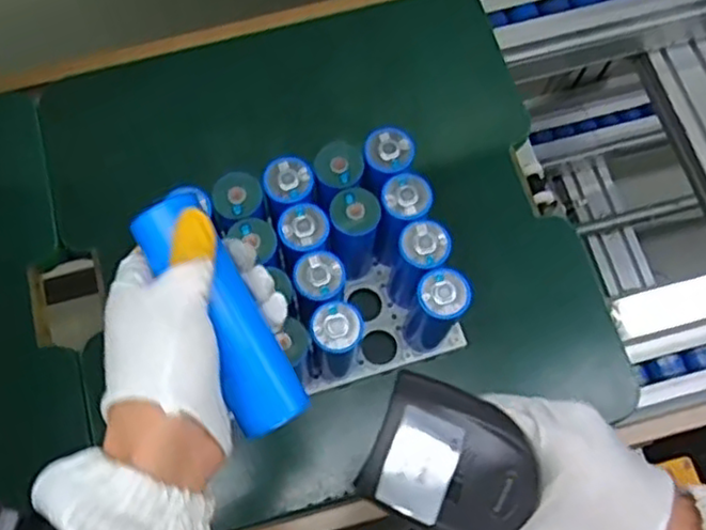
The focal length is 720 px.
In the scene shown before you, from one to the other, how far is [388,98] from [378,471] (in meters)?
0.443

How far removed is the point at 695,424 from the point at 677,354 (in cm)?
6.4

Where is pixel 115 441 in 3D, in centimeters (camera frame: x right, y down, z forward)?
(-10.5, 7.8, 31.4)

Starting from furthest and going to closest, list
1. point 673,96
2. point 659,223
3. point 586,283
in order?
point 659,223 > point 673,96 > point 586,283

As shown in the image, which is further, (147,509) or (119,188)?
(119,188)

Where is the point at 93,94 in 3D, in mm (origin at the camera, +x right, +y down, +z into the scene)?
(-259, -170, 708)

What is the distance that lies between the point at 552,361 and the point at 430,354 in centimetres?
11.3

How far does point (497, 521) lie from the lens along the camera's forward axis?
0.332 metres

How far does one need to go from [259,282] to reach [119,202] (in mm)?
352

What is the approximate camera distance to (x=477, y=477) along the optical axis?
331 mm

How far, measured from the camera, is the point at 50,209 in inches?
26.62

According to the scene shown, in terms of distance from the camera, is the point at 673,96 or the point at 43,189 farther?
the point at 673,96

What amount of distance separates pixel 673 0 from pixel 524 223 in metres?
0.320

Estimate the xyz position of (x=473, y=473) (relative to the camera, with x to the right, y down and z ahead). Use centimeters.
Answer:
(5.4, 9.4, 33.1)

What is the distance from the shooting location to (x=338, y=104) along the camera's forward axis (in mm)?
690

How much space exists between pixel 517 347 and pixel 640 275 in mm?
442

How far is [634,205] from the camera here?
3.380ft

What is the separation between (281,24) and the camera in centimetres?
71.4

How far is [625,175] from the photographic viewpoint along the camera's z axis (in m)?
1.034

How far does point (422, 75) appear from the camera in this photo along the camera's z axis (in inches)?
27.76

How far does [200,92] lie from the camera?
696mm

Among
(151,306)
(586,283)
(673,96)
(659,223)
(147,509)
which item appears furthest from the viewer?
(659,223)

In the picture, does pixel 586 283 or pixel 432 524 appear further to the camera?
pixel 586 283
